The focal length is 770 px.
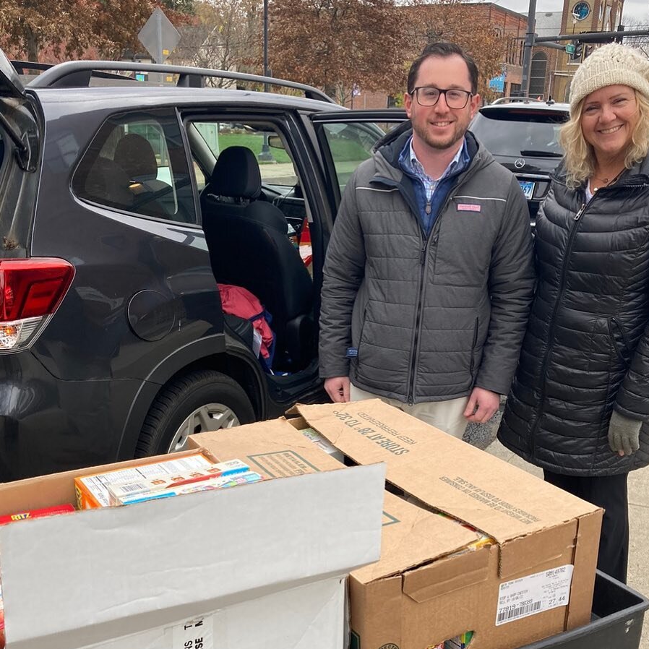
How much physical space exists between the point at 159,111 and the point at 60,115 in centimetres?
46

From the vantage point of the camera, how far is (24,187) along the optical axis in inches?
91.8

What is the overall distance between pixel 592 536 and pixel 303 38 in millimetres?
23921

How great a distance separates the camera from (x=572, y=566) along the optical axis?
1.48 metres

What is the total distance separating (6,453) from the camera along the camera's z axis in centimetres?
231

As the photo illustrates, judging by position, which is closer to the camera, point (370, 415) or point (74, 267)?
point (370, 415)

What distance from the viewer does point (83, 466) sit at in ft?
8.25

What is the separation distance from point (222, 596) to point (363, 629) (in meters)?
0.31

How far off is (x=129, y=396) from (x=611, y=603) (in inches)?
63.8

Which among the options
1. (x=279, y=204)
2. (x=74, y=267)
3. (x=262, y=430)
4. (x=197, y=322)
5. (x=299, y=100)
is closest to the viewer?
(x=262, y=430)

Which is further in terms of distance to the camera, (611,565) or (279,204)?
(279,204)

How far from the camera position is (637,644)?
60.1 inches

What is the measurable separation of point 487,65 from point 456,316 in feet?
88.9

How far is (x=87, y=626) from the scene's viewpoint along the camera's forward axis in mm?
971

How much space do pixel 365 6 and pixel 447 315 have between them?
75.2ft

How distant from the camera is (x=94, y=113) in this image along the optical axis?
8.30ft

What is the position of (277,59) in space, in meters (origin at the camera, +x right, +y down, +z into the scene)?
(-1.42, -8.09, 23.61)

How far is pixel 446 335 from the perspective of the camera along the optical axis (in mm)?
2475

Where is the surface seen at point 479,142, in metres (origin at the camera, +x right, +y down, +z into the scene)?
(0.51, -0.60, 2.55)

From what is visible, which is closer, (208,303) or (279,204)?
(208,303)

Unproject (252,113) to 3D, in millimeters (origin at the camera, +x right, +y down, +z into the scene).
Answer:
(-311, -914, 3343)

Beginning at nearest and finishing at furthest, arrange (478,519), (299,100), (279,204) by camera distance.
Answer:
(478,519)
(299,100)
(279,204)

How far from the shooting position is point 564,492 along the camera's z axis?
157 centimetres
